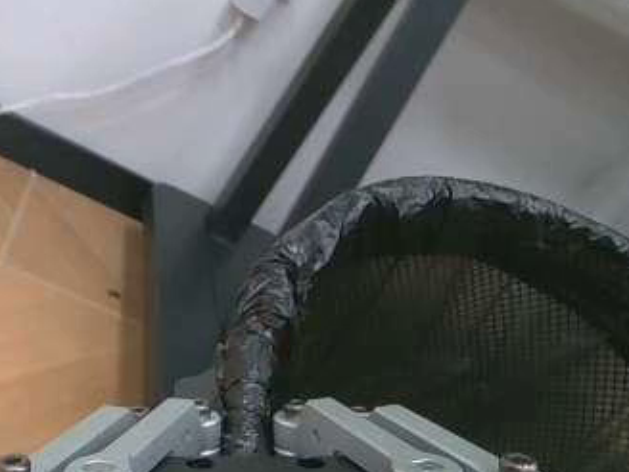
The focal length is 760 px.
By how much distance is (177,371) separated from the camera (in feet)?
2.105

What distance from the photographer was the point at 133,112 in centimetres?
94.4

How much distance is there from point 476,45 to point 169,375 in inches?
23.49

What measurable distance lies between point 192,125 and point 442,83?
1.066 ft

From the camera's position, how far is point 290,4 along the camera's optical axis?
91.3cm

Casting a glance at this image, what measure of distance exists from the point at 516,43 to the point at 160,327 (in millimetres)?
598

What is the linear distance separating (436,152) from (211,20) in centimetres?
35.1

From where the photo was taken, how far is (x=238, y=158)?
997 mm

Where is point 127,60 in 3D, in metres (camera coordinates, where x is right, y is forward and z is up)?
(-0.232, 0.911, 0.219)

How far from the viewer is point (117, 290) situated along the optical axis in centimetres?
84.9

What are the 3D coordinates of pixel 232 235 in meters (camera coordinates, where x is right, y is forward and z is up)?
(-0.099, 0.902, 0.001)

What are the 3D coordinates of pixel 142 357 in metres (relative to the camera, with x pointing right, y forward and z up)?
(-0.179, 0.773, -0.127)

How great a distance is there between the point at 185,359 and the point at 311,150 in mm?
427

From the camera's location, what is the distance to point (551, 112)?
1.044m

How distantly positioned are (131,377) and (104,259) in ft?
0.656

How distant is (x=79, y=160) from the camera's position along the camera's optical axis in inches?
37.55

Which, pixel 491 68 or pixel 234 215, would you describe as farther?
pixel 491 68

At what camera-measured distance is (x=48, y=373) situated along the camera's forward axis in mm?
668

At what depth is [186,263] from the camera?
0.800 metres
